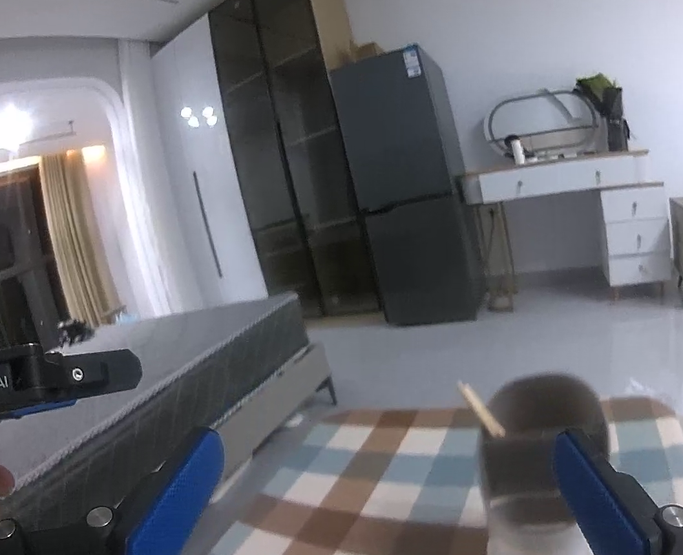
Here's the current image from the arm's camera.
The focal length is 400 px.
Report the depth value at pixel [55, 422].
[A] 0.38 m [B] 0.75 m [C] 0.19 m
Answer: B
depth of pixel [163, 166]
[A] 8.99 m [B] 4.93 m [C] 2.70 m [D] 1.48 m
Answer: C
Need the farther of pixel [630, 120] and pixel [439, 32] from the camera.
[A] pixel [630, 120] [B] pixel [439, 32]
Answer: B
